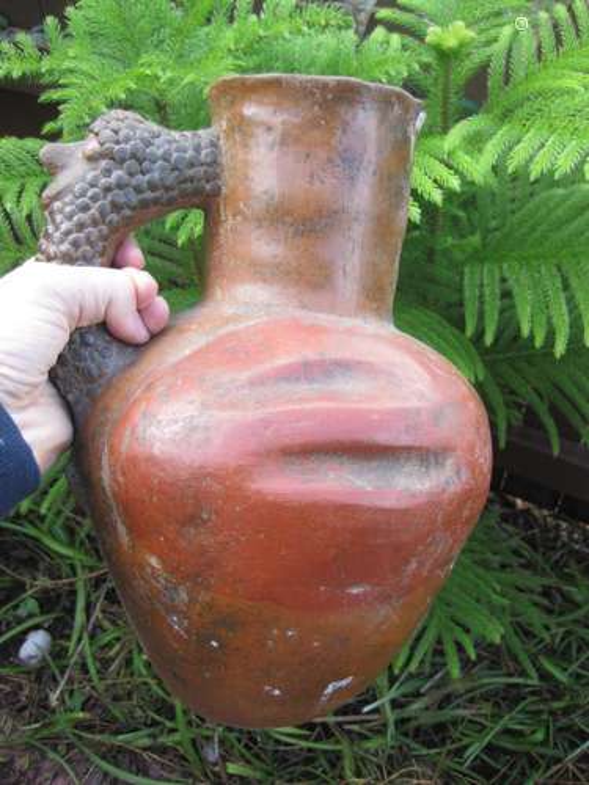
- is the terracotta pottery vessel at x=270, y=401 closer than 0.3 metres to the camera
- No.
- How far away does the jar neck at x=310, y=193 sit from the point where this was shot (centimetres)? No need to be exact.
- Roughly 72 centimetres from the viewpoint.
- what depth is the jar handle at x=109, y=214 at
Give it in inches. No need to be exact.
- Estimated at 28 inches.
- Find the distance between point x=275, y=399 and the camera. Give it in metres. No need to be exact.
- Somewhere near 0.66 metres.
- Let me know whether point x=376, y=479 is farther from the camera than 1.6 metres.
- No.
